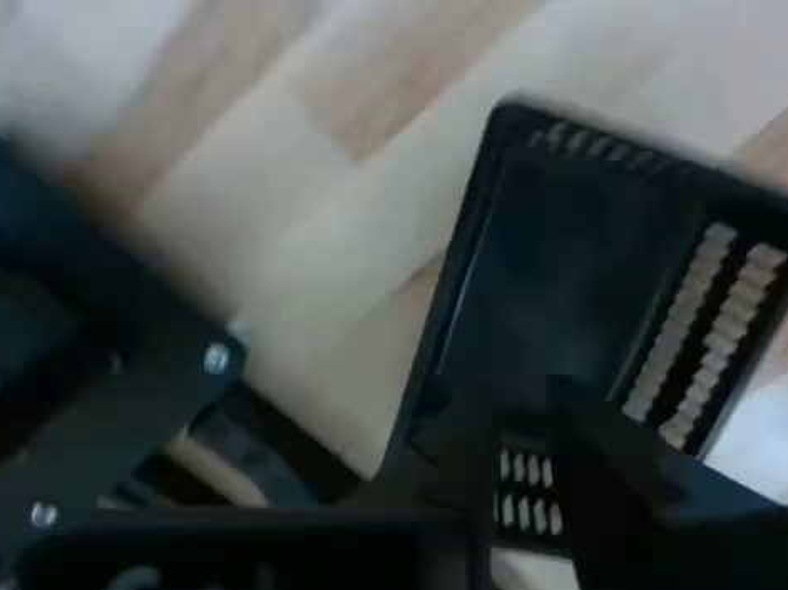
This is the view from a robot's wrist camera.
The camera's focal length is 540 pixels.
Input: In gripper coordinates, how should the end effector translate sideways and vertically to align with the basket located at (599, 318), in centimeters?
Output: Right 4.5 centimetres, down 2.9 centimetres
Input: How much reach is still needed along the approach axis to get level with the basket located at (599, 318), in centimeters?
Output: 12.0 centimetres
